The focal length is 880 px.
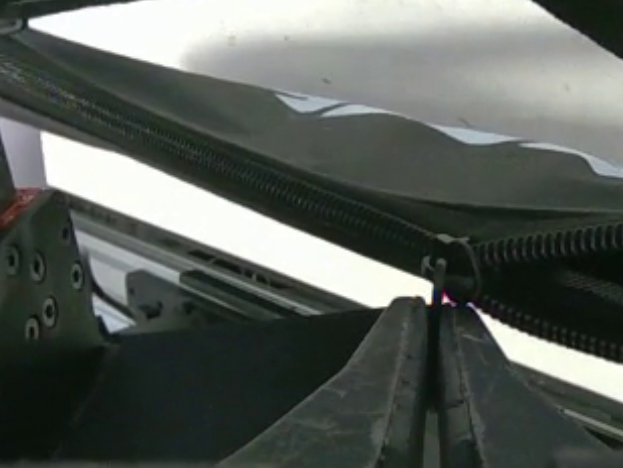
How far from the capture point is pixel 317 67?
477 mm

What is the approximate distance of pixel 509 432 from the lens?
0.280 feet

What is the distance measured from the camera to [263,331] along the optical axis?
0.630 feet

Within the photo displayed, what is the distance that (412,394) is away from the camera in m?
0.11

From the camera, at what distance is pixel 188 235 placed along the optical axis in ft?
2.06

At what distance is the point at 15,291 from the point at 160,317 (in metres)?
0.48

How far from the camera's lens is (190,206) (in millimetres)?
617

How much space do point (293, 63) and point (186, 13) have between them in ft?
0.35

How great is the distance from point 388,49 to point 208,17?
0.513ft

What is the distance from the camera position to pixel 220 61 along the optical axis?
1.789 ft

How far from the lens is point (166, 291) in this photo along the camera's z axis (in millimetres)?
644

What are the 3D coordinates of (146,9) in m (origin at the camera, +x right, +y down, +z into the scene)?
(-0.107, -0.149, 0.597)

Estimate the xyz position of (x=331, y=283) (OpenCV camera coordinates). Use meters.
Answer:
(0.013, 0.028, 0.512)

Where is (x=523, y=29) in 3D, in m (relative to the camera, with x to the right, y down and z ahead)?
(0.091, -0.088, 0.365)

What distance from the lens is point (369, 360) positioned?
0.368 ft
